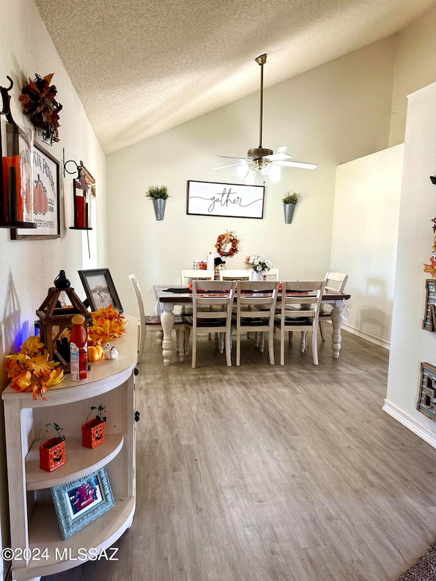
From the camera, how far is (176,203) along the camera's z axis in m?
5.68

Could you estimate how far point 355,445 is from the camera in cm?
255

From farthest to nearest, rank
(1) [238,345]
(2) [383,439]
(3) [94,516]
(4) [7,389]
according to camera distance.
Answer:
(1) [238,345] → (2) [383,439] → (3) [94,516] → (4) [7,389]

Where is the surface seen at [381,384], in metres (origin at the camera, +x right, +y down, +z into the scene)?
(1.60, 0.92, 3.67)

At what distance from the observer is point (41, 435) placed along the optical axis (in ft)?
5.39

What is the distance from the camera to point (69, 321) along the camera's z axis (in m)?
1.46

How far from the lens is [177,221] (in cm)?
571

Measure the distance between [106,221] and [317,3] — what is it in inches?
144

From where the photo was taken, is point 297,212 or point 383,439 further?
point 297,212

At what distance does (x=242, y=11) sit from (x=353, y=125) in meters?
3.91

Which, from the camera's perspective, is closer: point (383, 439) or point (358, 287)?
point (383, 439)

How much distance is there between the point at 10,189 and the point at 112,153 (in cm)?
468

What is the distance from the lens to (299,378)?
12.4 feet

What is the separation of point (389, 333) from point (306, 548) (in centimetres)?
373

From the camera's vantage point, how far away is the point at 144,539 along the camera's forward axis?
1.72 metres

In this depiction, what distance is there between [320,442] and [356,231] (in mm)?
3861

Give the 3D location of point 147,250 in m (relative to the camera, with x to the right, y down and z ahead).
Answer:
(-1.07, -0.61, 5.69)

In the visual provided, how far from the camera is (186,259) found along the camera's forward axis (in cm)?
581

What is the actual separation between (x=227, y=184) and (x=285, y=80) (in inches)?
69.7

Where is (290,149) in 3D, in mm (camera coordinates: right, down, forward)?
(1135, -2207, 5883)

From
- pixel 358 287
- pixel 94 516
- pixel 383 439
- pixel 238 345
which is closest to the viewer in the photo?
pixel 94 516

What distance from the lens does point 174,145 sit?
556cm
